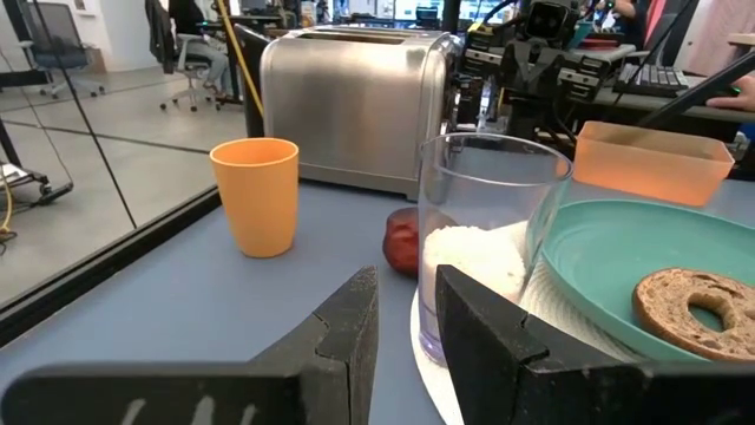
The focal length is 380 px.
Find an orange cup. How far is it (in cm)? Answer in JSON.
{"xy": [255, 183], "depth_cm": 33.6}
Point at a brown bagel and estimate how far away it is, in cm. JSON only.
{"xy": [677, 288], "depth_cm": 31.6}
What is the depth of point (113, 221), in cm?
230.4
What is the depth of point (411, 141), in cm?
47.8
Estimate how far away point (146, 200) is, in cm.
255.7
